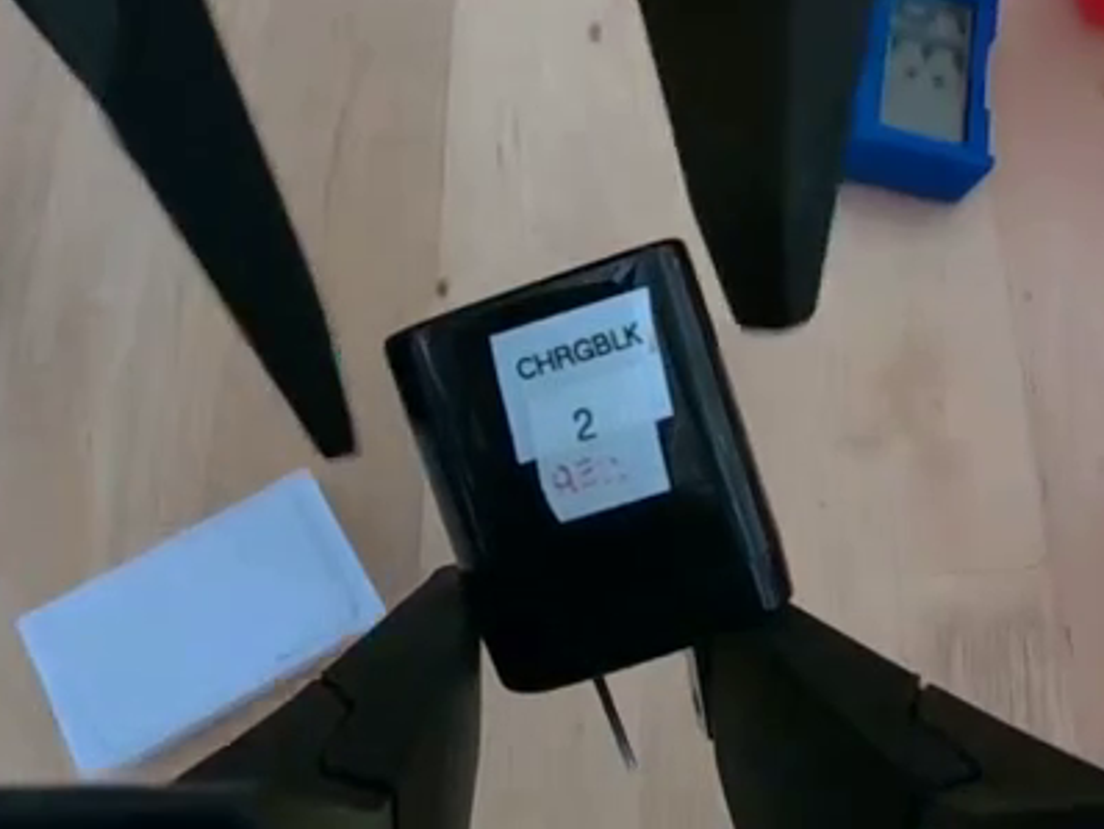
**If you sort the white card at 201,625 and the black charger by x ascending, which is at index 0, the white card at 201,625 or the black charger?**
the white card

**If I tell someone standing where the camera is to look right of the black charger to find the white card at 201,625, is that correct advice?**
no

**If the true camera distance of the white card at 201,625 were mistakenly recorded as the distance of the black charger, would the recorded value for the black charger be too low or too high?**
too high

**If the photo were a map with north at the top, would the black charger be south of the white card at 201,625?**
no

